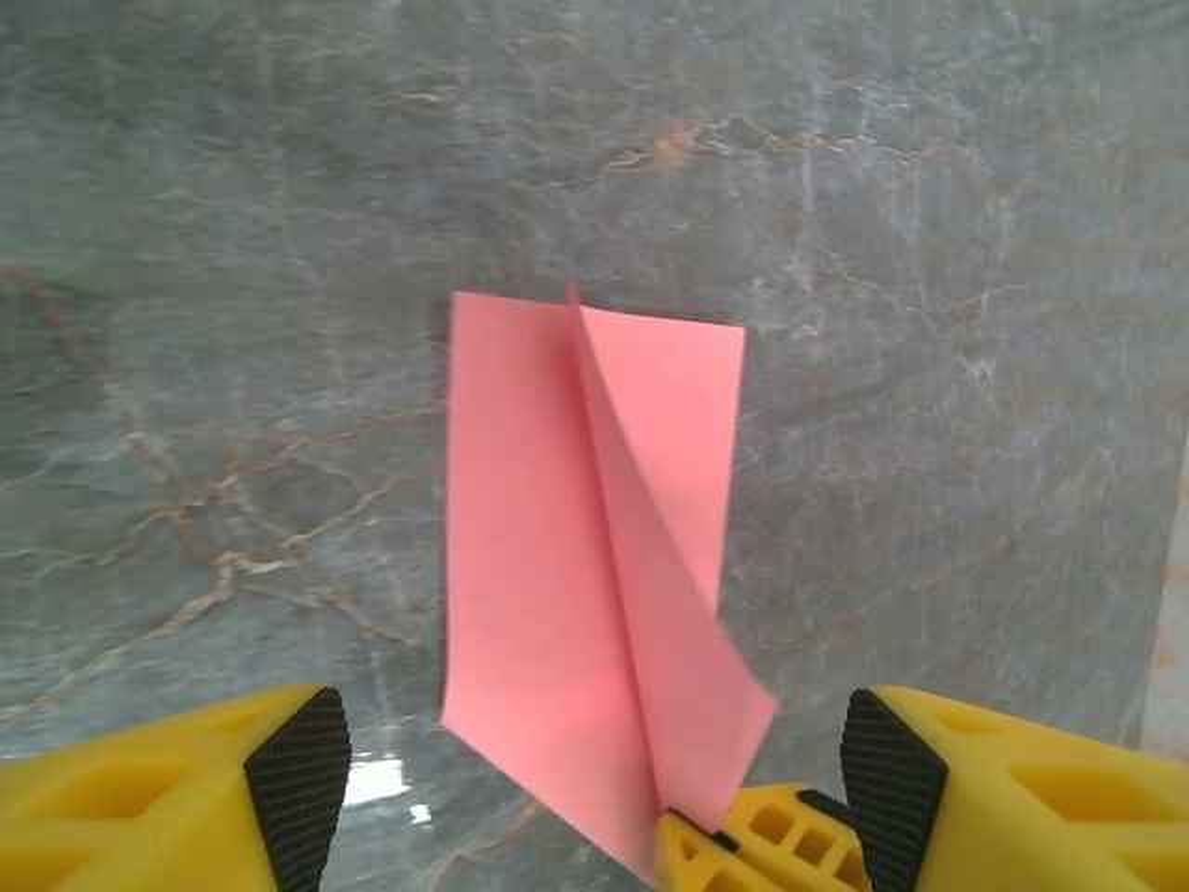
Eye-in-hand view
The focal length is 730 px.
What's the camera's distance to the paper? A rough figure will do. Spell it out.
Answer:
two hundred five millimetres
Tell me how long the paper is, end to end. A rough figure will do. Spell it out.
Answer:
one hundred fifty-four millimetres
